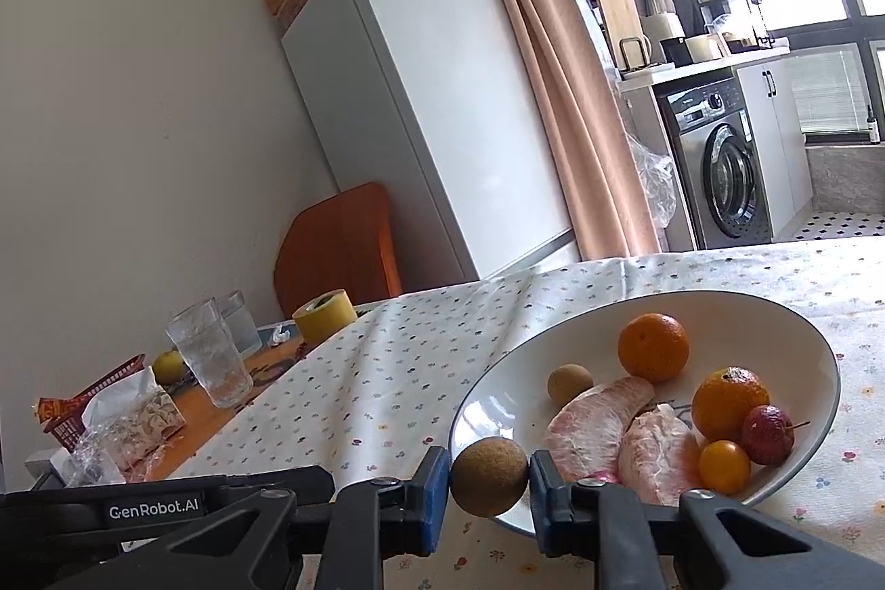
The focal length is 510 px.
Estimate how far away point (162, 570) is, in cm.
5.6
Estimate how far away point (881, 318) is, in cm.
26.2
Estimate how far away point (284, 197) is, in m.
1.348
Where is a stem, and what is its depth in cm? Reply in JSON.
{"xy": [802, 425], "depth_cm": 19.2}
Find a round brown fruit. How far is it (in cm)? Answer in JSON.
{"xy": [488, 476], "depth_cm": 12.1}
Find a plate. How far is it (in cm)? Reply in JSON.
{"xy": [823, 351], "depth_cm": 21.0}
